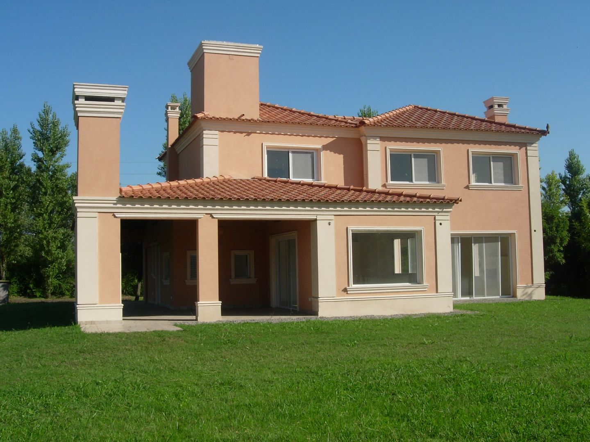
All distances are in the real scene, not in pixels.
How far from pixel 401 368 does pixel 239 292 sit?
11.5 metres

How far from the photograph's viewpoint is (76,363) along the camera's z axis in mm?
9812

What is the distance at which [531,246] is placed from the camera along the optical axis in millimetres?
22531

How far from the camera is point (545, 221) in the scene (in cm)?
3591

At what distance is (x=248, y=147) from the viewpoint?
19.9 metres

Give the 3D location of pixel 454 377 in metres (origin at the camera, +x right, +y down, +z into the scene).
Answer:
(2.17, 2.14, 8.45)

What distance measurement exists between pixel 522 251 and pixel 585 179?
24.6 meters

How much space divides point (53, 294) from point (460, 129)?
25347 millimetres

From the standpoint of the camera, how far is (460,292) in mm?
21766

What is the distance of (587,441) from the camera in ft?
19.6

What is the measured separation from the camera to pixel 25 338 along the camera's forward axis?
490 inches

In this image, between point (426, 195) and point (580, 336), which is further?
point (426, 195)

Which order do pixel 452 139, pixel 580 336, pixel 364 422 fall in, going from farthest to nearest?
1. pixel 452 139
2. pixel 580 336
3. pixel 364 422

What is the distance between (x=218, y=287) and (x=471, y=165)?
1062 cm

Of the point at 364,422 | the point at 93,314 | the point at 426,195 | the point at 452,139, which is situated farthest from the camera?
the point at 452,139

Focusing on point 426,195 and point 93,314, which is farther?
point 426,195

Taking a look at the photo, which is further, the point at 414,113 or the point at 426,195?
the point at 414,113

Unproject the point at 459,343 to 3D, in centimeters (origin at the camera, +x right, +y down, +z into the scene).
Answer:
(303, 226, 1145)

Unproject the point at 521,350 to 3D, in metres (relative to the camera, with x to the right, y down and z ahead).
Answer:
(3.87, 2.22, 10.59)

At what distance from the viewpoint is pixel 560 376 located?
27.6 ft

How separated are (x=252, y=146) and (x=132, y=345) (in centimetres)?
992

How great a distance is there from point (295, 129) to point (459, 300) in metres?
8.15

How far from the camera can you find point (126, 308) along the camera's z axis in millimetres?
21734
